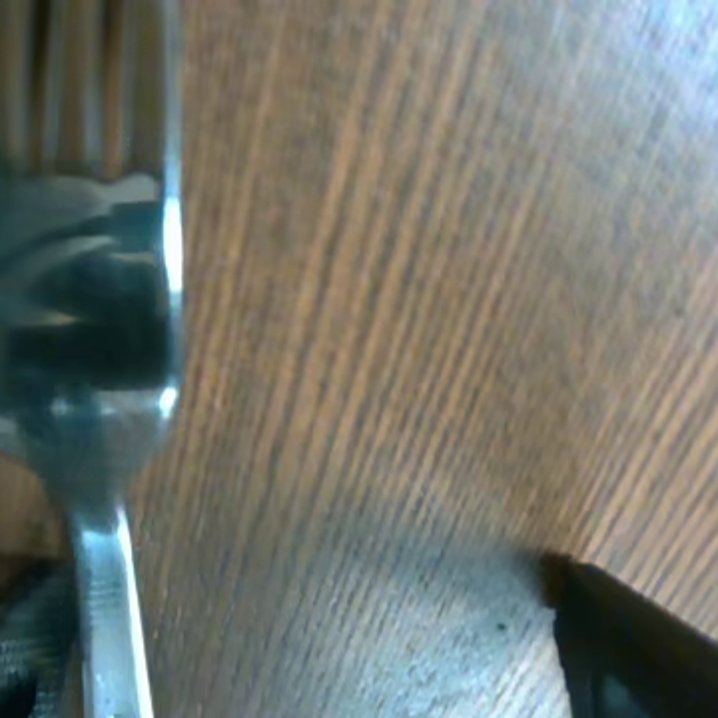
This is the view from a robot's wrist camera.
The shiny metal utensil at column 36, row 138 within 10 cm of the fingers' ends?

yes

